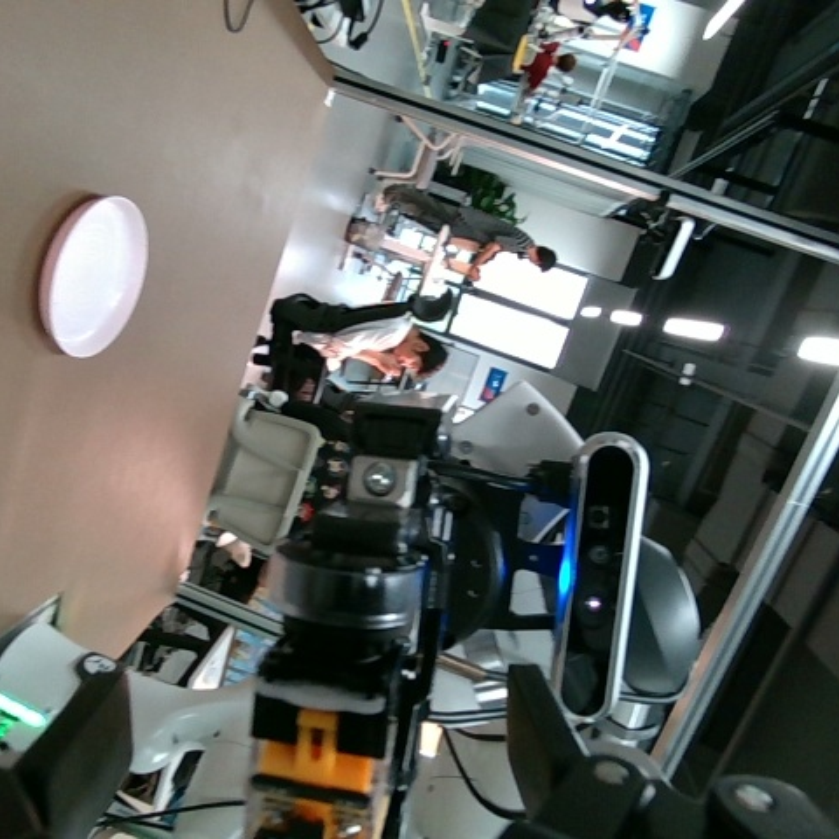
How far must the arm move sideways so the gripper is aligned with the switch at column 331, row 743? 0.3 centimeters to the right, roughly.
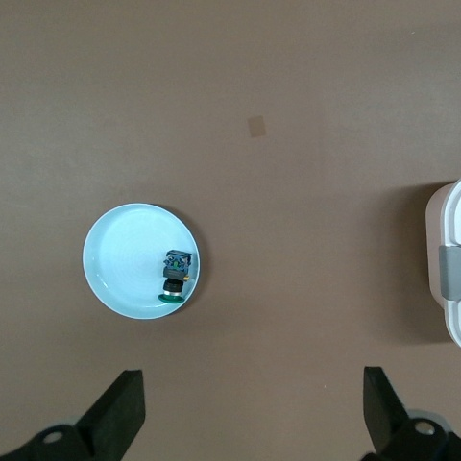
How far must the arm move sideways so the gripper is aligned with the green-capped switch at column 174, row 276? 15.1 centimeters to the left, roughly.
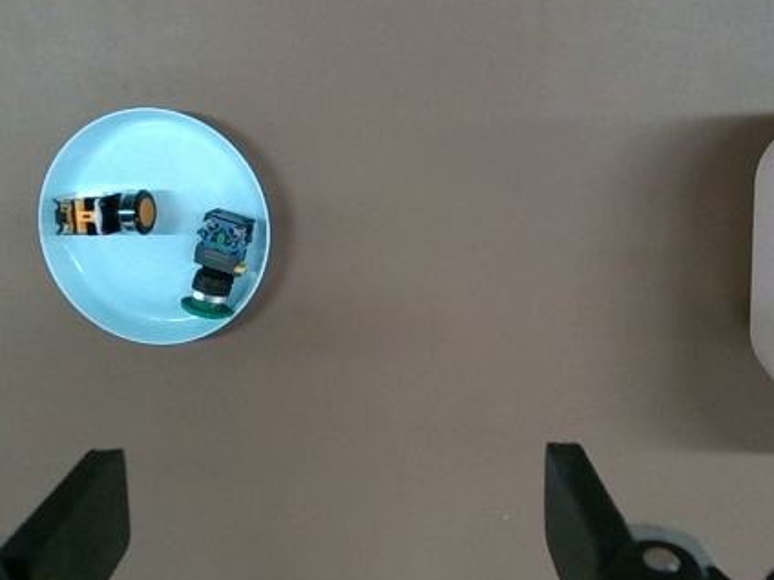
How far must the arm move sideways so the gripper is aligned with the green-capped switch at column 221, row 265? 11.2 centimeters to the left, roughly.
